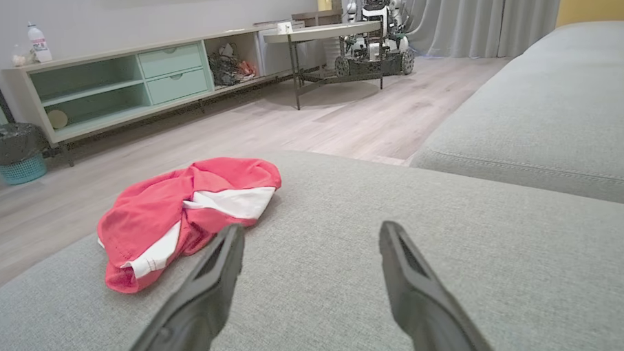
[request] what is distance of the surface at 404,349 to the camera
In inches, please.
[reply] Maybe 8.4 inches.
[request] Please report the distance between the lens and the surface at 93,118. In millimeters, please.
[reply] Approximately 2007 millimeters.
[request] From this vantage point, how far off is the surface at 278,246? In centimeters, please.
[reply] 32.6 centimeters or so.
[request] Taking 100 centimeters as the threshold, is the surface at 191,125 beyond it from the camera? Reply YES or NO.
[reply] YES.
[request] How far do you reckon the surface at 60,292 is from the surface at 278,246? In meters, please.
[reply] It's about 0.219 meters.
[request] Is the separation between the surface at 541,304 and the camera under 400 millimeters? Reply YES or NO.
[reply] YES.
